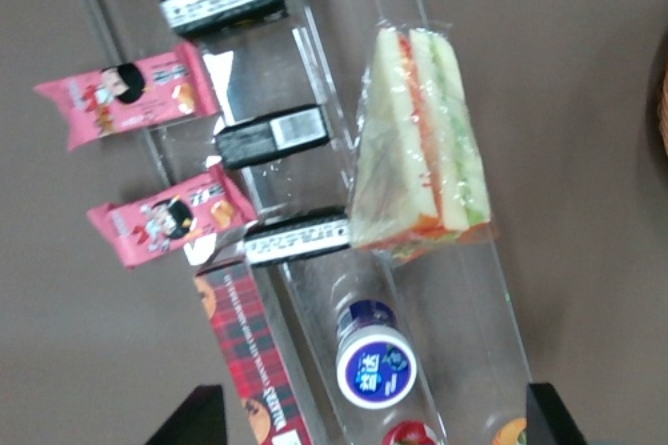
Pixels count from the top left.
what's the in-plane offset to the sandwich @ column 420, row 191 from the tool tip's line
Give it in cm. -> 1.3 cm right / 5.1 cm up
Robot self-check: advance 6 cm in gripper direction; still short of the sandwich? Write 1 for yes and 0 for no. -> 1
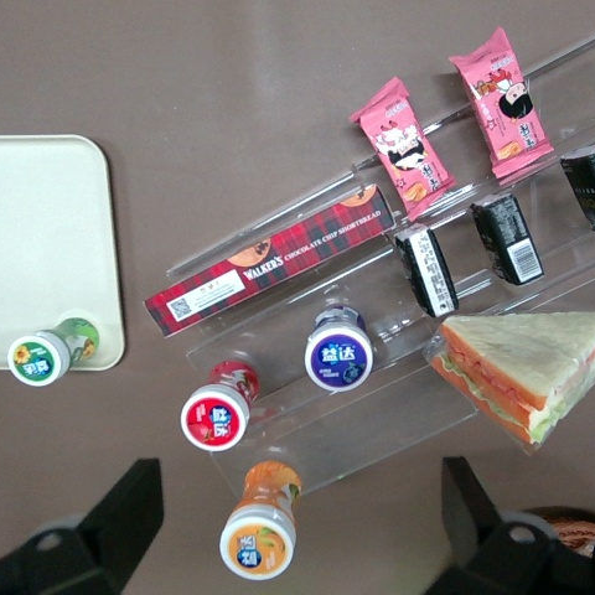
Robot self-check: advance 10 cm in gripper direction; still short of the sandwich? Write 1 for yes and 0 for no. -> 1
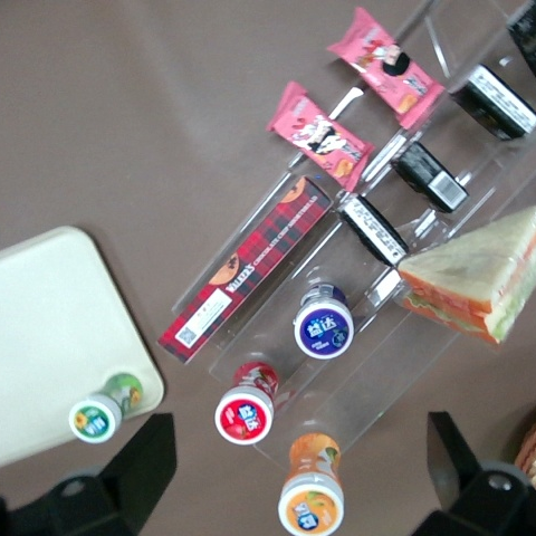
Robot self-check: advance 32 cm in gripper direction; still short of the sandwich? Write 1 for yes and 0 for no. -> 0
